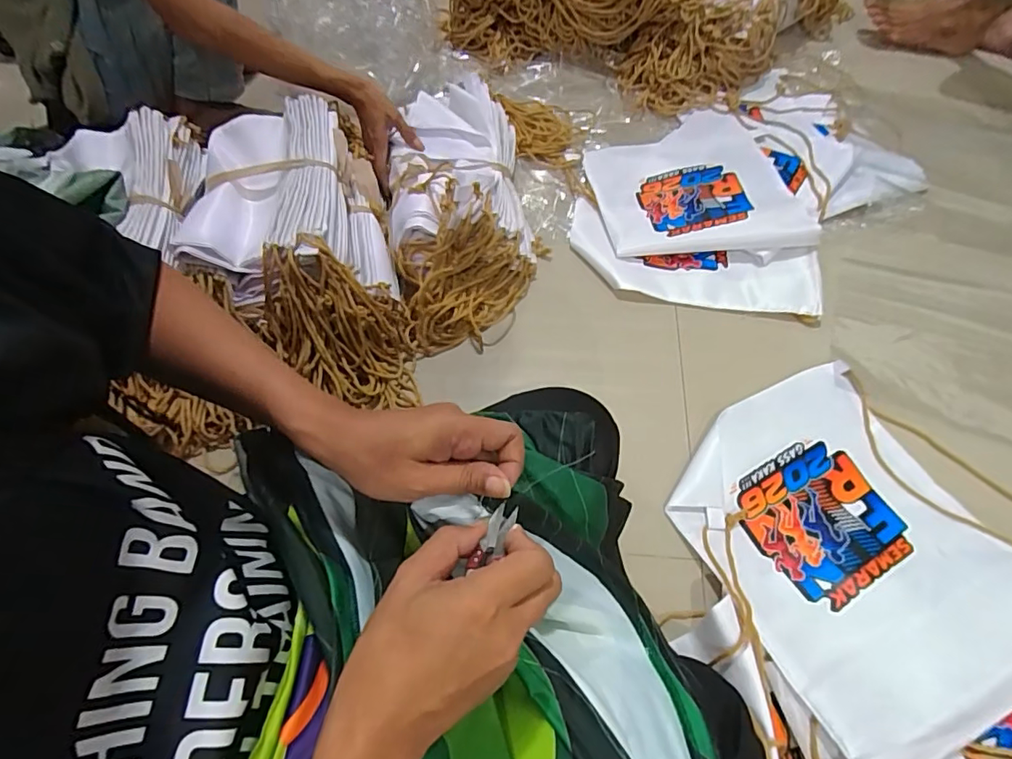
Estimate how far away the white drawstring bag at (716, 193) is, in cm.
92.1
